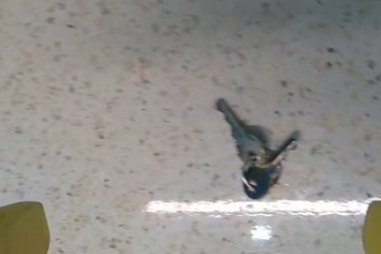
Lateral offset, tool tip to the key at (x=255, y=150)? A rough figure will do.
right: 0.02 meters
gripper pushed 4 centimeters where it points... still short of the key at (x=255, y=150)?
yes
